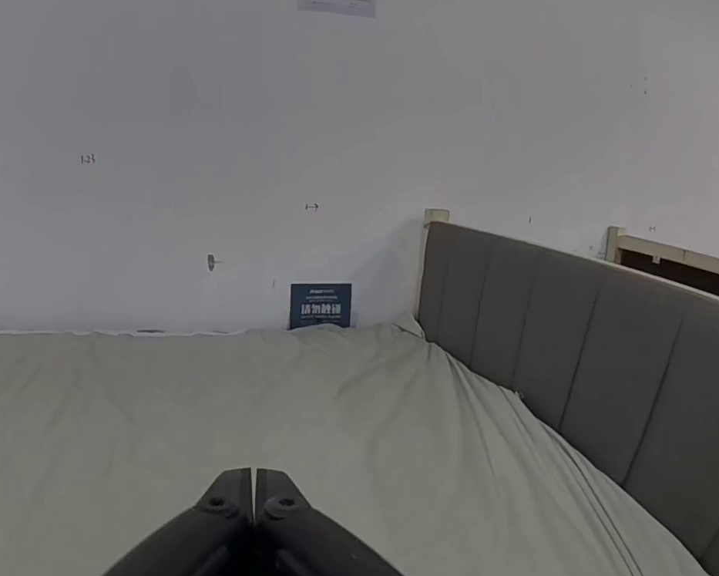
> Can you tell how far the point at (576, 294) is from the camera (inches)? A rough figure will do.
26 in
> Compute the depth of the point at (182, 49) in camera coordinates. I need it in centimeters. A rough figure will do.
97 cm
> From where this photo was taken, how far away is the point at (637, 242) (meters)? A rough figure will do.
1.46 m
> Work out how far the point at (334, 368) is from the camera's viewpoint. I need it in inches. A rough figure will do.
36 in
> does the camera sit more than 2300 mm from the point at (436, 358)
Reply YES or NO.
NO
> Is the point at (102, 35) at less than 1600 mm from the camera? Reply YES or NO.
YES
